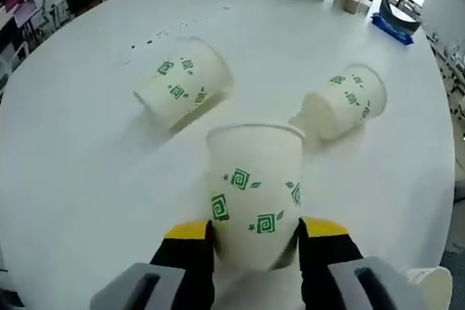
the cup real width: 5.2 centimetres
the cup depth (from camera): 9.5 centimetres
